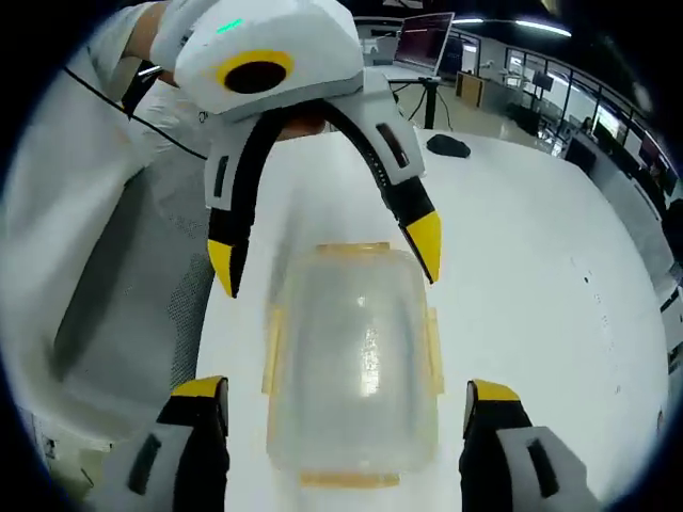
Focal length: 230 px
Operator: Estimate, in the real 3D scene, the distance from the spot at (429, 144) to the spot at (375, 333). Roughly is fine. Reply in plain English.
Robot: The distance is about 0.43 m.
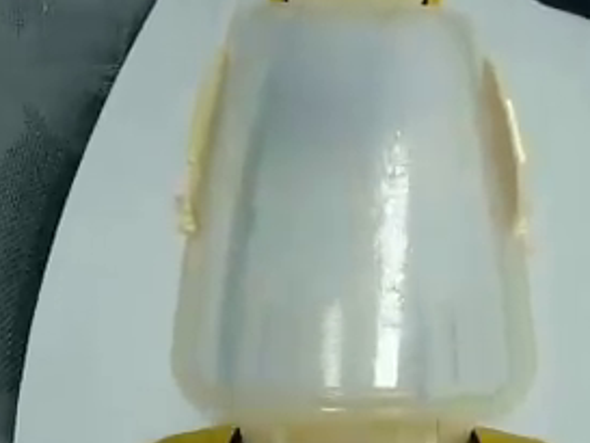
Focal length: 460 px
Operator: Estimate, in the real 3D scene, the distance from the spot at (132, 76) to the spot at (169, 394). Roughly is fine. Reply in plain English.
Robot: The distance is about 0.25 m.
